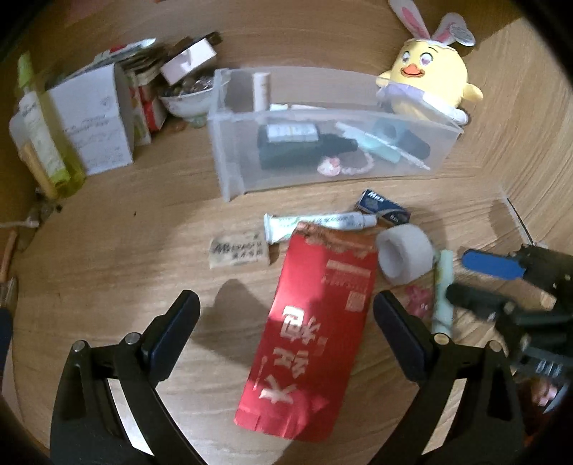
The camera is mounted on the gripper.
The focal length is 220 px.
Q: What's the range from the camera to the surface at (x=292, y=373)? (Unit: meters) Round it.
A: It's about 0.09 meters away.
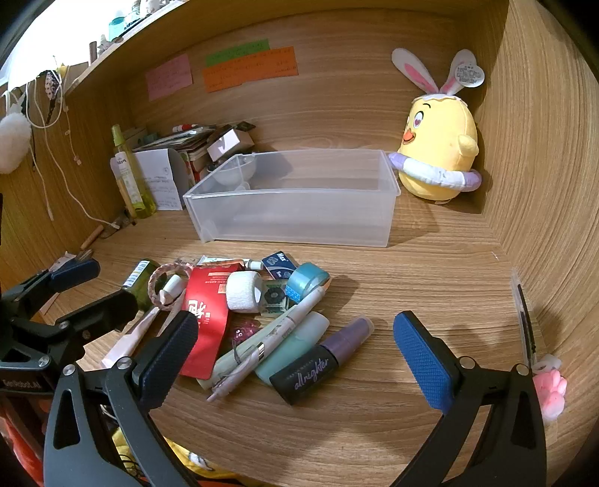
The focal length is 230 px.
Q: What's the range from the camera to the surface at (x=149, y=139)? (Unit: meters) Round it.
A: It's about 0.46 meters away.
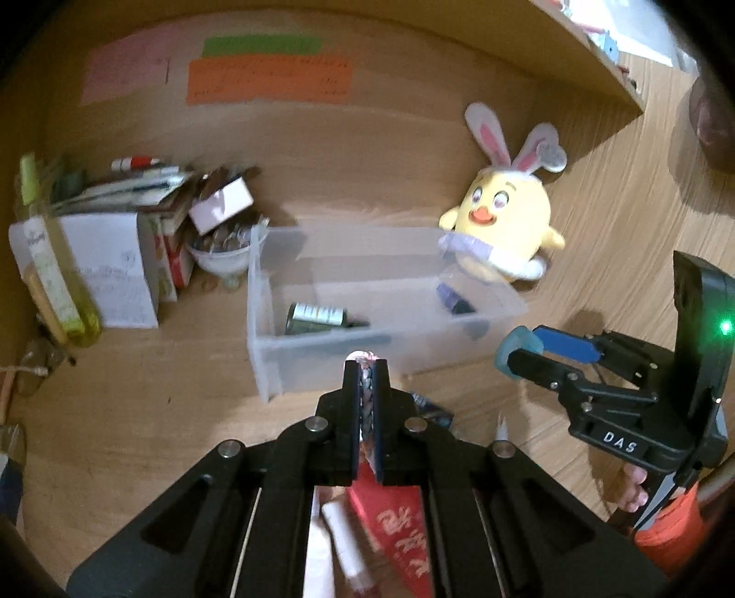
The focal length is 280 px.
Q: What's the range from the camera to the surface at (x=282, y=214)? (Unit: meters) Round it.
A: It's about 0.38 meters away.
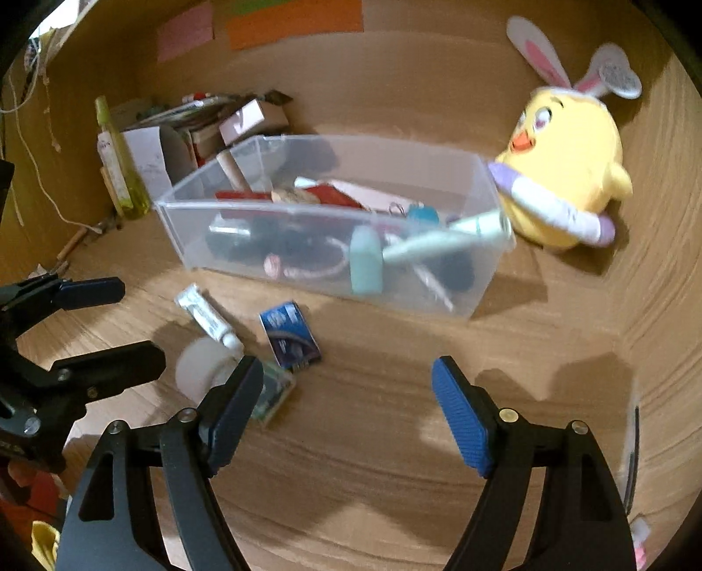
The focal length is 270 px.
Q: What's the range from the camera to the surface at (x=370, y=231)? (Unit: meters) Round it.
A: It's about 0.15 meters away.
